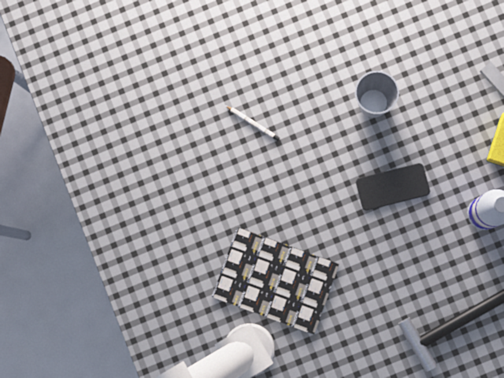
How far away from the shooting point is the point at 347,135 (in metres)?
1.94

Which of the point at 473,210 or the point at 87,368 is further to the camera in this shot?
the point at 87,368

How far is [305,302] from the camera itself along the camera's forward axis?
1.90 metres

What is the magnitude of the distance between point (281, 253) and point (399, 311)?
0.886 ft

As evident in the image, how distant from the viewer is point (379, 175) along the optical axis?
1916 mm

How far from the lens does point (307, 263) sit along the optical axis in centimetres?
190.4

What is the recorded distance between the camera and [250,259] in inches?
75.29

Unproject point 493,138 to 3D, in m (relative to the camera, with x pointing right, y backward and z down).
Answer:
(0.502, -1.912, -0.104)

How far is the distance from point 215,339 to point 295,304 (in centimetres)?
18.2

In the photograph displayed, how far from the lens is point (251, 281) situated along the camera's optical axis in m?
1.91

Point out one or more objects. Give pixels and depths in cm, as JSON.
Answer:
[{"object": "cup", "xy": [376, 93], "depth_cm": 194.0}, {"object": "book", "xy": [276, 280], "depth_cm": 190.4}]

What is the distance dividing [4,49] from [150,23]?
86.1cm

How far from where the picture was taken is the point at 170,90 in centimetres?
197.4

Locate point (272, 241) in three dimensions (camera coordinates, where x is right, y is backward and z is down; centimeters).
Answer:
(4.2, -191.4, 10.9)

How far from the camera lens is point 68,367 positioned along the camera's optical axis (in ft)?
8.44

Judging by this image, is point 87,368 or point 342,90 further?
point 87,368

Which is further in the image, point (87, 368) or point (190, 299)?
point (87, 368)

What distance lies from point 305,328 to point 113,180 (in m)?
0.51
